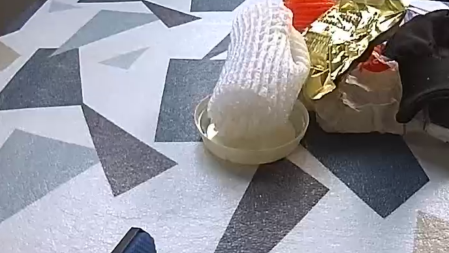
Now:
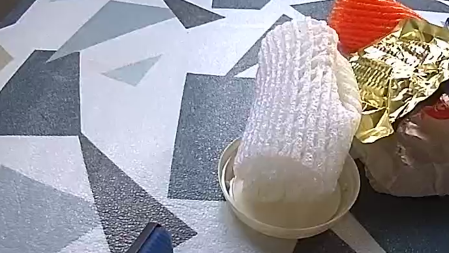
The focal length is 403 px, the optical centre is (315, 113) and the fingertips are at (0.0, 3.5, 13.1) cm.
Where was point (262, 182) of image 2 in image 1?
[228, 114]
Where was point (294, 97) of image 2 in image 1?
[255, 51]
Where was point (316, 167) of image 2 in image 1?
[269, 98]
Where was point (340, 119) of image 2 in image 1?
[290, 68]
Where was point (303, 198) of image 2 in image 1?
[260, 125]
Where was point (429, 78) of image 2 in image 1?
[361, 40]
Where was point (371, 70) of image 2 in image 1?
[316, 41]
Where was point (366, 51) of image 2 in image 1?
[313, 26]
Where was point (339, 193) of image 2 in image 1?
[290, 125]
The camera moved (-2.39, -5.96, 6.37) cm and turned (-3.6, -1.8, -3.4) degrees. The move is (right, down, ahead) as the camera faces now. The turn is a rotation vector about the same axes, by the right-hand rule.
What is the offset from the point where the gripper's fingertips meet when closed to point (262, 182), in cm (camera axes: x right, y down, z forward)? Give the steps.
Match in image 1: (228, 114)
Lens distortion: small
With the camera's turn undone = (228, 114) rotated by (3.6, 1.8, 3.4) degrees = (242, 84)
Disparity in y = 84 - 182 = -98 px
Pixels from centre = 84 - 113 = -29 px
Depth = (focal length * move down - pixels from centre * move ahead) / disparity = (403 * (-5.96) - (-29) * 6.37) / (-98) = (-2401.88 - (-184.73)) / (-98) = -2217.15 / (-98) = 22.6 cm
Right of the camera = (x - centre x) * depth / focal length = (262 - 315) * 22.6 / 403 = -3.0 cm
Down from the camera = (y - centre y) * depth / focal length = (182 - 113) * 22.6 / 403 = 3.9 cm
Offset = (right, down, depth) - fingertips = (-3.0, 3.9, 22.6) - (0.0, 3.5, 13.1) = (-3.0, 0.4, 9.5) cm
If I closed now, would that point be between the fingertips? no
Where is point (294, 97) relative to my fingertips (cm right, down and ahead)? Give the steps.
Match in image 1: (255, 51)
Lens distortion: small
With the camera's turn undone = (255, 51) rotated by (3.6, 1.8, 3.4) degrees = (272, 22)
Disparity in y = 22 - 97 = -75 px
Pixels from centre = 22 - 113 = -91 px
Depth = (focal length * move down - pixels from centre * move ahead) / disparity = (403 * (-5.96) - (-91) * 6.37) / (-75) = (-2401.88 - (-579.67)) / (-75) = -1822.21 / (-75) = 24.3 cm
Right of the camera = (x - centre x) * depth / focal length = (294 - 315) * 24.3 / 403 = -1.3 cm
Down from the camera = (y - centre y) * depth / focal length = (97 - 113) * 24.3 / 403 = -1.0 cm
Offset = (right, down, depth) - fingertips = (-1.3, -1.0, 24.3) - (0.0, 3.5, 13.1) = (-1.3, -4.5, 11.2) cm
If I closed now, would that point be between the fingertips? no
